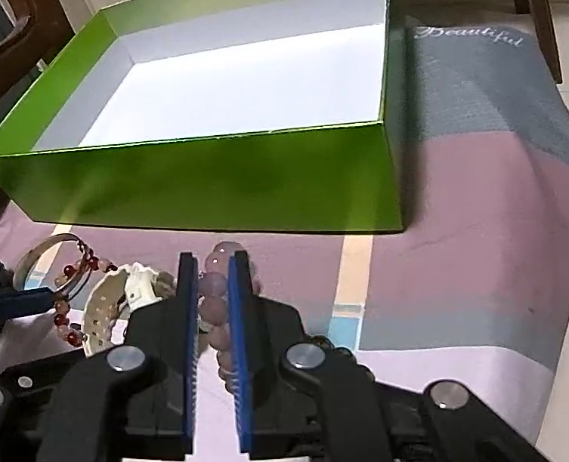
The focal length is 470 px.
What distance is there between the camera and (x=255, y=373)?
0.266 feet

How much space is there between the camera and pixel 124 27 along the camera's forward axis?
0.393m

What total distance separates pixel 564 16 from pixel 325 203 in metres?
1.135

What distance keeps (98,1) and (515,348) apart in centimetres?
153.4

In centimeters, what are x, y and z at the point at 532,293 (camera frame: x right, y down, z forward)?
(11.8, 3.4, 19.9)

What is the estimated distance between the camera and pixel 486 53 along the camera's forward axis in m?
0.290

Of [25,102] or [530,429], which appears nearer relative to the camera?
[530,429]

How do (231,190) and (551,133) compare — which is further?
(551,133)

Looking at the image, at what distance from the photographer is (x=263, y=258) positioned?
25.0 cm

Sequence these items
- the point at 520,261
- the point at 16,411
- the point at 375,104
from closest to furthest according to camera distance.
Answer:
the point at 16,411, the point at 520,261, the point at 375,104

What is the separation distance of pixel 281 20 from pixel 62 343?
0.297 meters

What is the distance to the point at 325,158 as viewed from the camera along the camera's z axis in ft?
0.653

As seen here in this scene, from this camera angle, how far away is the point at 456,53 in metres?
0.296

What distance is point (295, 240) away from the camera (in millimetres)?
251

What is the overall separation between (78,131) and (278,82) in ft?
0.585

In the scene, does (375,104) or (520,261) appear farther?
(375,104)

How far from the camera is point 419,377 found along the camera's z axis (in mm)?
187

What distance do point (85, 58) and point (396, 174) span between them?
1.004 ft

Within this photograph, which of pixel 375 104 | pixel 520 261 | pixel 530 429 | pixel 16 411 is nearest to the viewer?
pixel 16 411

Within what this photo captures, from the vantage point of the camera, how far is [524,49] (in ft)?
0.996

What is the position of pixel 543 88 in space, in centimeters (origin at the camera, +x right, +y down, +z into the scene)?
(18.4, -8.9, 27.7)

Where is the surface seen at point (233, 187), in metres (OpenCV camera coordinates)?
(-0.026, -0.022, 0.230)

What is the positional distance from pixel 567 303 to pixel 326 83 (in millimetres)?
220
